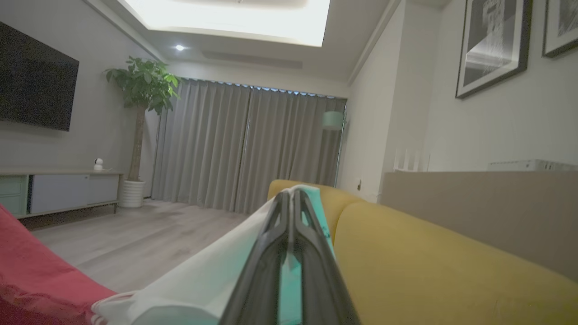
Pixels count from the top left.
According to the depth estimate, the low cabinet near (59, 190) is 1.8 metres from the camera.
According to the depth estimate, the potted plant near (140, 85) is 2.7 metres from the camera.
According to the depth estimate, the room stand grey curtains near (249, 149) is 3.6 metres from the camera.
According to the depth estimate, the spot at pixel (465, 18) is 1.2 metres from the camera.
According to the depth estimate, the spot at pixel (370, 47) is 2.3 metres from the camera.
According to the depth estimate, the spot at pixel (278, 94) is 3.5 metres from the camera.
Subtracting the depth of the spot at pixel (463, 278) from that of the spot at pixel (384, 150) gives 1.2 metres.
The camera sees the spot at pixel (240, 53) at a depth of 3.2 metres.
